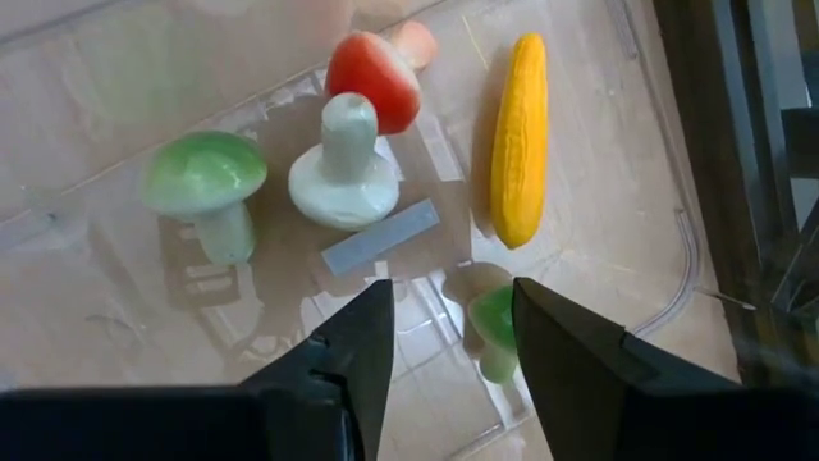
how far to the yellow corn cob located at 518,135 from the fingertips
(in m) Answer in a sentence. It's 0.055 metres.
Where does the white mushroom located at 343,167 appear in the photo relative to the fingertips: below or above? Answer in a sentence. The white mushroom located at 343,167 appears above the fingertips in the photo.
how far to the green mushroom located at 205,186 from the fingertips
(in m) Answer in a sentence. It's 0.066 metres.
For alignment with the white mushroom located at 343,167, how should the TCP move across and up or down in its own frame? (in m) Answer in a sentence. In gripper coordinates, pointing the fingers straight at the white mushroom located at 343,167 calls for a shift of 0.027 metres to the left and 0.034 metres up.
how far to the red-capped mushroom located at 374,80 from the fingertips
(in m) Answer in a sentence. It's 0.059 metres.
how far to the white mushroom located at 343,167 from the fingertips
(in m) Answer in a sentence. It's 0.044 metres.
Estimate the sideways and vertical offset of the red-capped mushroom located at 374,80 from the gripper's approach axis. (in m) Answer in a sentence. Go 0.019 metres to the left and 0.054 metres up.
